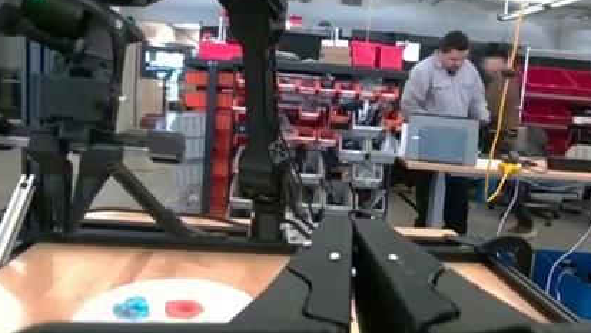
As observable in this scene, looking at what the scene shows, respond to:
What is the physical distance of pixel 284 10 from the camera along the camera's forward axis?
25.74 inches

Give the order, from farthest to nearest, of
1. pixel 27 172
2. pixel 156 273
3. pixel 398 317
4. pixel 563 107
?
pixel 563 107 > pixel 27 172 > pixel 156 273 > pixel 398 317

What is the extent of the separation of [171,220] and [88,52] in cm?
39.6

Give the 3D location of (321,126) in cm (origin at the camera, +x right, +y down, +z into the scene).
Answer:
(13.3, -20.7, 236.4)

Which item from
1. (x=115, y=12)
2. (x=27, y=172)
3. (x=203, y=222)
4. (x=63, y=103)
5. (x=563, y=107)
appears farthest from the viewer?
(x=563, y=107)

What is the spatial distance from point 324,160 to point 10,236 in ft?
5.678

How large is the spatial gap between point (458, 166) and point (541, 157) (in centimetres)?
74.8

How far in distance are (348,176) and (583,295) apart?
1.341 meters

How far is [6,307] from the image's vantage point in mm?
529

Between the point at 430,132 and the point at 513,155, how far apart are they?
668 mm

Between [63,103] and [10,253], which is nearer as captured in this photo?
[63,103]

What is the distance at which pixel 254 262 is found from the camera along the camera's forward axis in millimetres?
714

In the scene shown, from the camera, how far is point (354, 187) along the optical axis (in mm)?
2351

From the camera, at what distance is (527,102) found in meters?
3.433

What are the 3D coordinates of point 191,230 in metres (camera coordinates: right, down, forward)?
(-0.171, 0.105, 0.765)

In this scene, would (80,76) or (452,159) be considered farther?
(452,159)

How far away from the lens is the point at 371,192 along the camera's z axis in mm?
2416

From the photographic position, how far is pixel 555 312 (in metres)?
0.591

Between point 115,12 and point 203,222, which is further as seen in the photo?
point 203,222

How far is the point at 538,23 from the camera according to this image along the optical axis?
4.916m

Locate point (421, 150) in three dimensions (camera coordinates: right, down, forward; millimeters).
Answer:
(635, -81, 2314)

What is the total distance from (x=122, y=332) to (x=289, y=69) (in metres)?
2.401

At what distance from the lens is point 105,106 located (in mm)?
396
